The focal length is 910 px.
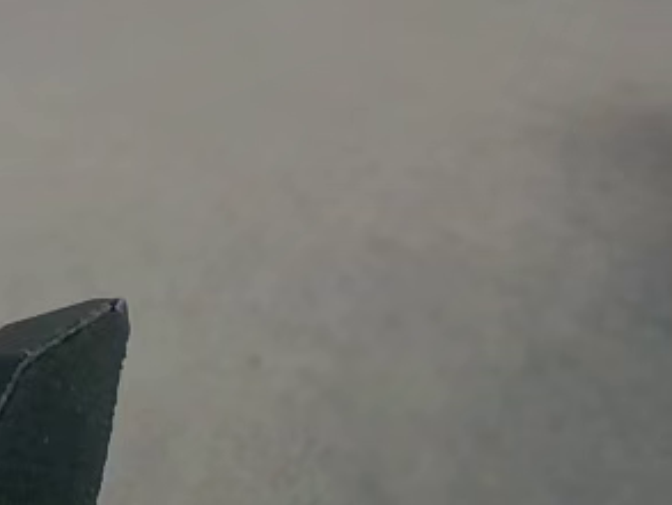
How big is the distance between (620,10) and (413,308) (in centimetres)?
22.2

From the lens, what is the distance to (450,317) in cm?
23.4

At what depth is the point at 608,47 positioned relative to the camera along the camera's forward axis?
1.184 ft

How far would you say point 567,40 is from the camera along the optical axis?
36.5 centimetres

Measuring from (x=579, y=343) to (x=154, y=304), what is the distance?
0.357 ft

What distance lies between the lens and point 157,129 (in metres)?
0.300

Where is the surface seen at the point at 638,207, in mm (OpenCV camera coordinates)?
(92, -14, 274)

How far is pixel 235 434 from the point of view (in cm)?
20.1

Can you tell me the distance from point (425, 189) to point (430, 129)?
36 mm

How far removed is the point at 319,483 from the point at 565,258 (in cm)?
10.4

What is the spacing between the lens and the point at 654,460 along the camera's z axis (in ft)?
0.657

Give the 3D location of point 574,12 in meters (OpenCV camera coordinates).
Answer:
(0.102, -0.103, 0.387)

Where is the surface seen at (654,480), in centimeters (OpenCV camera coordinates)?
(6.9, 5.0, 19.6)

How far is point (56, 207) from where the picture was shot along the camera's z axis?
26.6 centimetres

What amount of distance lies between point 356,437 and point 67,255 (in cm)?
10.1

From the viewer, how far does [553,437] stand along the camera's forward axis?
0.670ft

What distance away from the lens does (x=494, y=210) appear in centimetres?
27.0
